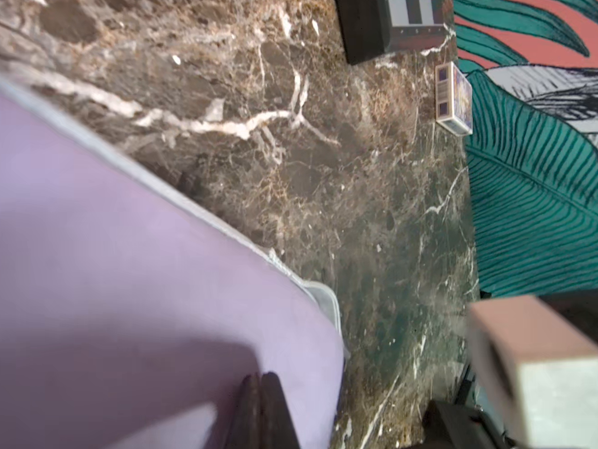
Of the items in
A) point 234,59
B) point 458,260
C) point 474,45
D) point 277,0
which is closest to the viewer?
point 234,59

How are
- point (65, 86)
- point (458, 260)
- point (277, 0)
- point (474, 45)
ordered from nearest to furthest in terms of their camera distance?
point (65, 86) → point (277, 0) → point (458, 260) → point (474, 45)

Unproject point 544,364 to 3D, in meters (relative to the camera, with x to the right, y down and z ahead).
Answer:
(0.062, 0.033, 0.090)

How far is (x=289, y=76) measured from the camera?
6.85 inches

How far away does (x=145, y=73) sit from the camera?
107 mm

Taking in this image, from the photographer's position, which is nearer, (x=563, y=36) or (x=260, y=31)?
(x=260, y=31)

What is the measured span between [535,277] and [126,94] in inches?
25.89

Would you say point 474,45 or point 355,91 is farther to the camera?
point 474,45

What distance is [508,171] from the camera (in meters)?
0.544

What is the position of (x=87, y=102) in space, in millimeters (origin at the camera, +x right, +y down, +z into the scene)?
(-70, -38, 91)

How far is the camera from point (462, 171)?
47.3cm

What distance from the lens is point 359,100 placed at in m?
0.238

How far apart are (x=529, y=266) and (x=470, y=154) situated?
0.644 ft

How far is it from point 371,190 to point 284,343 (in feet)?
0.534

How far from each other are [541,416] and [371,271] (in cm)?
15.7

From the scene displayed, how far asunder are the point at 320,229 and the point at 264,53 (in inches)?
3.95

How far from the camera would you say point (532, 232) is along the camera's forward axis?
0.551 meters

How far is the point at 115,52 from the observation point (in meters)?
0.098

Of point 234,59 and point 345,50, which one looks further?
point 345,50

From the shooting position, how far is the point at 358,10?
207 millimetres

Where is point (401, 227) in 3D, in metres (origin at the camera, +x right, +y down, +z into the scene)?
(0.091, 0.002, 0.298)

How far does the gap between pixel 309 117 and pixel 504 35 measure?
1.567 ft

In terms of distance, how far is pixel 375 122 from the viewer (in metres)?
0.260
